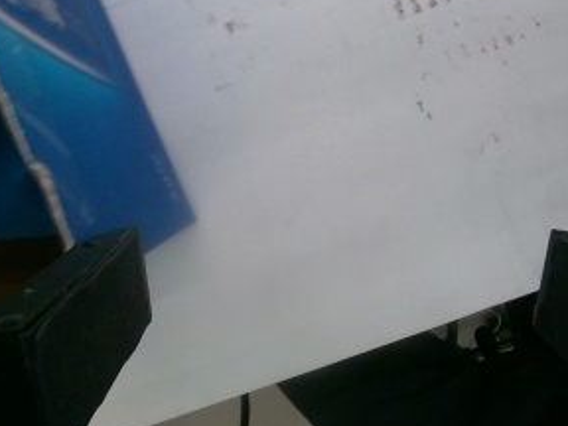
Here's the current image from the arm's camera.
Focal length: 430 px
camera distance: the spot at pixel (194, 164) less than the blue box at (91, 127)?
No
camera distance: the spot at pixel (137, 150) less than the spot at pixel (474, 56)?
Yes
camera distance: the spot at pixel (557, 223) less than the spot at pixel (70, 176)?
No
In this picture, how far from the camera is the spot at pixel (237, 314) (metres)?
0.324
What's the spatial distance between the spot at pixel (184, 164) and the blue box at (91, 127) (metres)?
0.108
